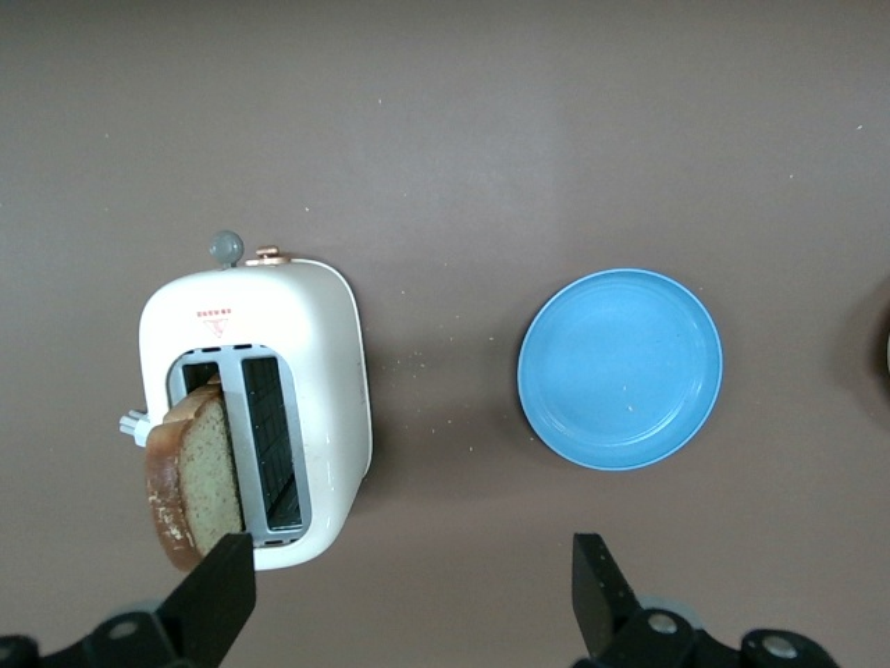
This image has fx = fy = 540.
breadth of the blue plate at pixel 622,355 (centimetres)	20
